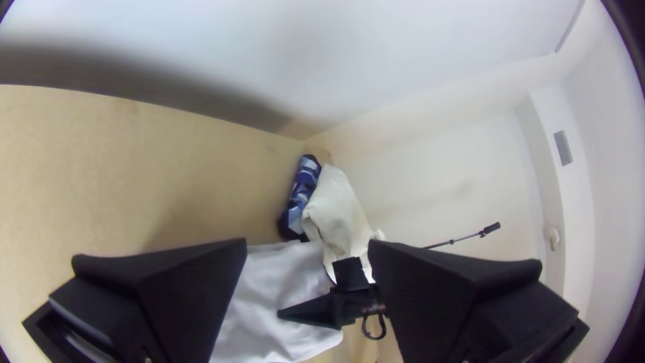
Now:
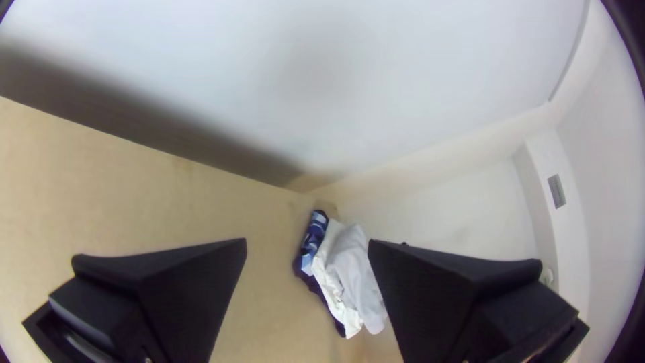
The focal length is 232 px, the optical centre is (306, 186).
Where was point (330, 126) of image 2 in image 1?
[318, 59]
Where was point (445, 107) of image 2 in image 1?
[448, 43]
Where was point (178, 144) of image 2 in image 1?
[145, 95]
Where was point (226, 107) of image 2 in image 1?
[191, 41]
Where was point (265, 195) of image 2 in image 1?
[239, 136]
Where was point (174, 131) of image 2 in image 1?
[137, 79]
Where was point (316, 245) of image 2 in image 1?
[306, 196]
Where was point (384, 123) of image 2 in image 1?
[380, 57]
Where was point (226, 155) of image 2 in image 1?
[200, 102]
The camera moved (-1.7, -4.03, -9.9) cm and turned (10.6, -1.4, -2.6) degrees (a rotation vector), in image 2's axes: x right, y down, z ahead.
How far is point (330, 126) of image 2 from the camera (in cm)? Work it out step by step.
Same point in image 1: (318, 59)
Lens distortion: too large to triangulate
Depth ≈ 68.9 cm
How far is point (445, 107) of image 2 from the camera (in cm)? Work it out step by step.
Same point in image 1: (448, 43)
Lens distortion: too large to triangulate
Depth ≈ 65.3 cm
